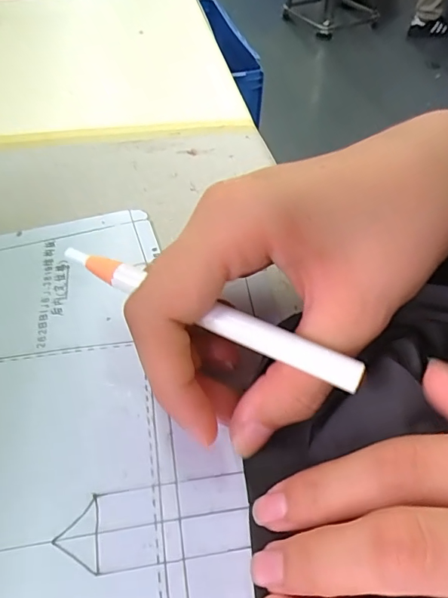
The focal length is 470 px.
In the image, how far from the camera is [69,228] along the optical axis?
0.755 feet

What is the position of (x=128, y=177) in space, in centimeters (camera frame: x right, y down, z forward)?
(-5.3, -6.7, 25.8)

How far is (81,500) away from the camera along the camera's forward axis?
14.9 centimetres

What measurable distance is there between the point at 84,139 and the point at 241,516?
228mm

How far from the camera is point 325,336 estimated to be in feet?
0.474

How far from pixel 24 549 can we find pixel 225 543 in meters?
0.061

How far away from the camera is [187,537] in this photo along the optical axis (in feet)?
0.470

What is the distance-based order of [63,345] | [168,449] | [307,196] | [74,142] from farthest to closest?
[74,142] > [63,345] > [168,449] > [307,196]

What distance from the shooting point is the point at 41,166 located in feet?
0.867

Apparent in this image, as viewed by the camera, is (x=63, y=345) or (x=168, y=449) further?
(x=63, y=345)

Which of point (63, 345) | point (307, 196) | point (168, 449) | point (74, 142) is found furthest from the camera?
point (74, 142)

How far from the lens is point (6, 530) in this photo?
0.143 m

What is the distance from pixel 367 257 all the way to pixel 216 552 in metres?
0.100

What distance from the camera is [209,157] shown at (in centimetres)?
27.6

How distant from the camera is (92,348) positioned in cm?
18.5

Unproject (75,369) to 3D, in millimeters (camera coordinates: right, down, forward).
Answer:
(-57, 27, 180)

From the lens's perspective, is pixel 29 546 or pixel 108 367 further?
pixel 108 367

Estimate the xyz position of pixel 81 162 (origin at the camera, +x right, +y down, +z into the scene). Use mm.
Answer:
(-82, -78, 268)

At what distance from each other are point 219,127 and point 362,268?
0.188 metres

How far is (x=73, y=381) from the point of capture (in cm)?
17.6

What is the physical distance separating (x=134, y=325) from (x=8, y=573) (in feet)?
0.264

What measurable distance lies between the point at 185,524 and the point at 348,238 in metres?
0.101
